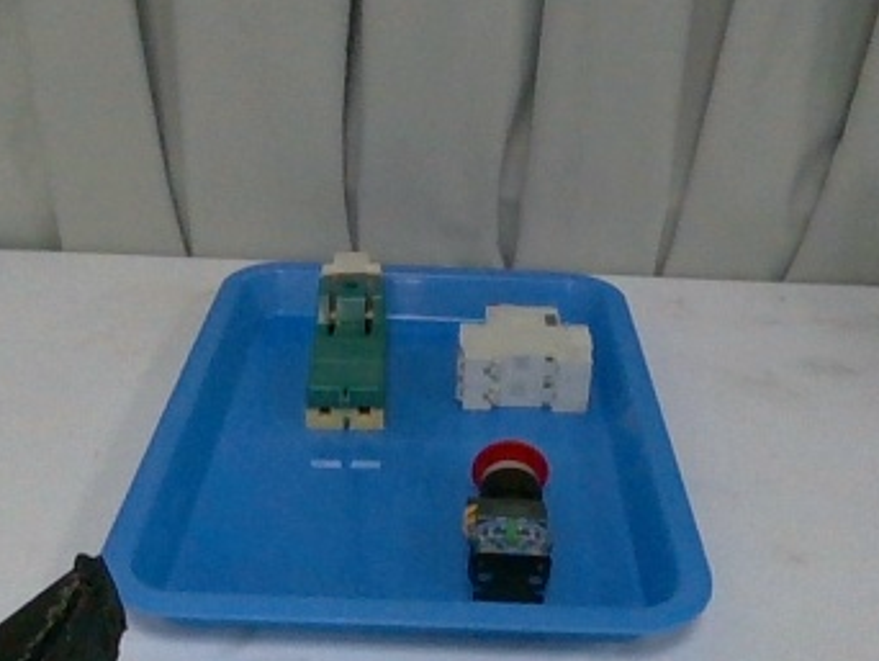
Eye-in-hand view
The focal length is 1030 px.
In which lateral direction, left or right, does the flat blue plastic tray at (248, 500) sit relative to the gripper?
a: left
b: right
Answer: a
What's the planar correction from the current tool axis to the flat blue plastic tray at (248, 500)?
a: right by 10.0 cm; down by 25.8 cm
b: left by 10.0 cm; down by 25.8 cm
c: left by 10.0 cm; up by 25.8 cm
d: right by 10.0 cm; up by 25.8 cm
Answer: b
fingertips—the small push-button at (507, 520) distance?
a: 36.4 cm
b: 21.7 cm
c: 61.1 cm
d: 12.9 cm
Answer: a
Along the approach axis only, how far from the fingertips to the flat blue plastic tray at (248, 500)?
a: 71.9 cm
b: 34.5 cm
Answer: b
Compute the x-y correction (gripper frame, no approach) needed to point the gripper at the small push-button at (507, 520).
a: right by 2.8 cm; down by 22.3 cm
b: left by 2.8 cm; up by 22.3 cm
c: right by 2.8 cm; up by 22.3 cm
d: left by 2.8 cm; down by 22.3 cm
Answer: a
